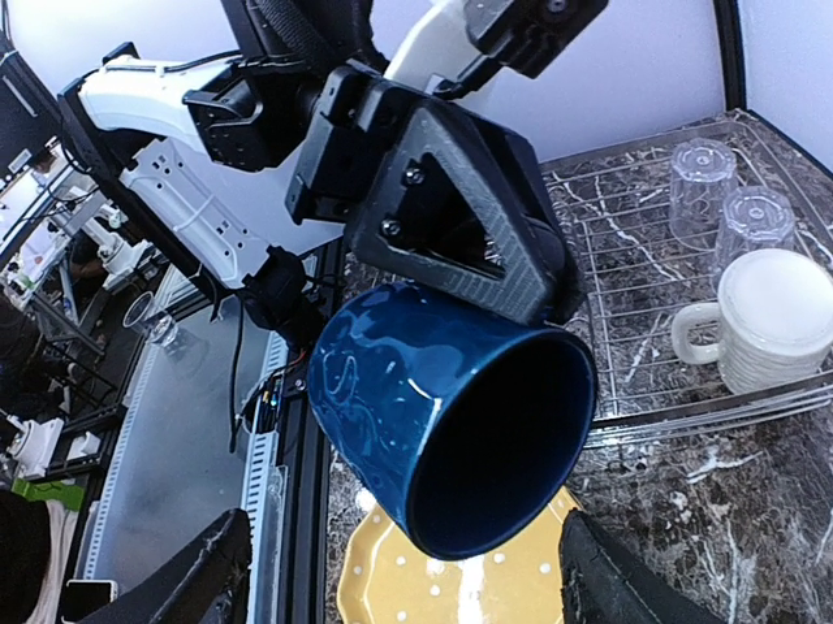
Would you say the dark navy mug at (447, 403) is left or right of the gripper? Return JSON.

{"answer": "right"}

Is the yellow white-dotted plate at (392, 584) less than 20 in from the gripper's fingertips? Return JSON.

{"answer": true}

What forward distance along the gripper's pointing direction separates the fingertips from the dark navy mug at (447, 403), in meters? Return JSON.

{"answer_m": 0.031}

